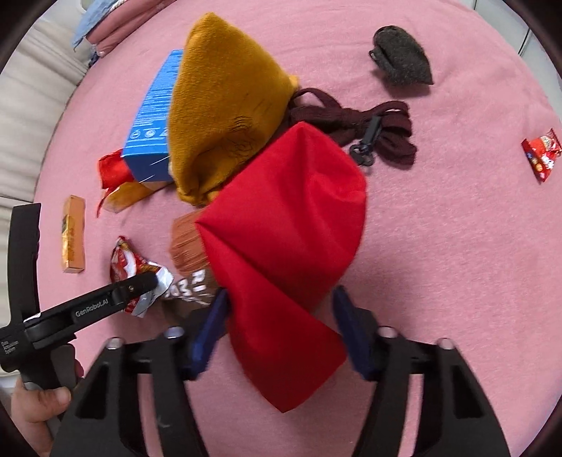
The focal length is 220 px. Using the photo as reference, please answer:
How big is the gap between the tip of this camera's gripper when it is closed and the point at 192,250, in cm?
6.3

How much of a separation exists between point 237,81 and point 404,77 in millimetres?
139

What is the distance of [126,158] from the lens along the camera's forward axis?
128mm

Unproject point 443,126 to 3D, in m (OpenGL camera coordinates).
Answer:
(0.141, 0.095, -0.127)

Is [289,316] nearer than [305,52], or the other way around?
[289,316]

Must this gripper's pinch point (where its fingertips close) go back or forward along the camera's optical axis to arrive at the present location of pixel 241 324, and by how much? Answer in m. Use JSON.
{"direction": "back", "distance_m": 0.031}

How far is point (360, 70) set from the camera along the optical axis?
154 millimetres

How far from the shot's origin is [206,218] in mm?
96

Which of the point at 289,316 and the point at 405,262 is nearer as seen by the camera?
the point at 289,316

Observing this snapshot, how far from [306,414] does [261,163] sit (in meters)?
0.185

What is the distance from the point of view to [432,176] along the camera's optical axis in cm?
12.8

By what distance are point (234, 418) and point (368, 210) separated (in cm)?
21.4

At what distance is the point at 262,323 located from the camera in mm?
97

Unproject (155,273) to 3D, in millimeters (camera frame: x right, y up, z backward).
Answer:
(-114, -34, -173)

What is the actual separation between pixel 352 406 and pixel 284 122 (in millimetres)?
238

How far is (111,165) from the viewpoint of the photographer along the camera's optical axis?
0.513 feet

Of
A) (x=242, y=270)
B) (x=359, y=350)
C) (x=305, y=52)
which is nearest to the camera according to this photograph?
(x=359, y=350)

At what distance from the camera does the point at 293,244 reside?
108mm

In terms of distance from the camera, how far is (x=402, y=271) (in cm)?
12.8

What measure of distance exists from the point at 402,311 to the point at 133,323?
0.861ft

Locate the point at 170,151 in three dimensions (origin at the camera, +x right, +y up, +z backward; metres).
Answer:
(-0.065, 0.051, -0.111)

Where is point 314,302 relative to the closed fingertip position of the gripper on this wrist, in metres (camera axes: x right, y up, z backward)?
(0.021, -0.005, 0.000)

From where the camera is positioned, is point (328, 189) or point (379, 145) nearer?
point (328, 189)

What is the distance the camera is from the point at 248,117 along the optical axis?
0.118m

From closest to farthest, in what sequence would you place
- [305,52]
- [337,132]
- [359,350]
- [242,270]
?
1. [359,350]
2. [242,270]
3. [337,132]
4. [305,52]

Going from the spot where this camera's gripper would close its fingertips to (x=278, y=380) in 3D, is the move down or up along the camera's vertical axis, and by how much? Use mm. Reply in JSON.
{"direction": "down", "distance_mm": 43}

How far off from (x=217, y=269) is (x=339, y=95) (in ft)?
0.565
